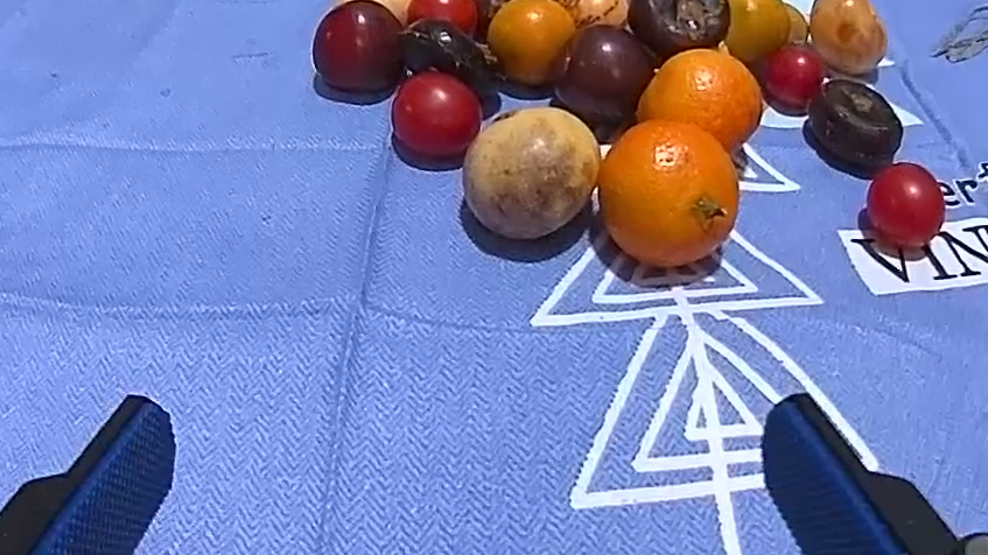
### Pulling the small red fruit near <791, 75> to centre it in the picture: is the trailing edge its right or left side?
right

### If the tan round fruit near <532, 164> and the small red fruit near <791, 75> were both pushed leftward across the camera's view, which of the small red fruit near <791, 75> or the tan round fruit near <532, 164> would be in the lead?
the tan round fruit

